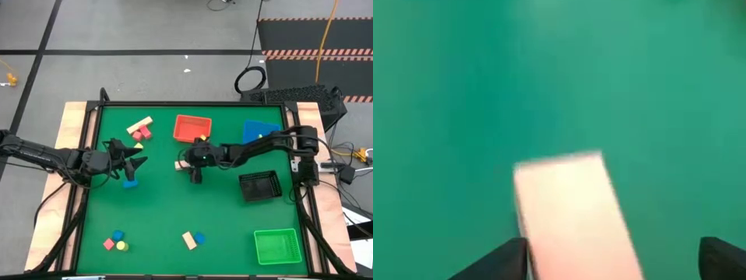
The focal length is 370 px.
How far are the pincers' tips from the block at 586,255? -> Approximately 1.4 centimetres
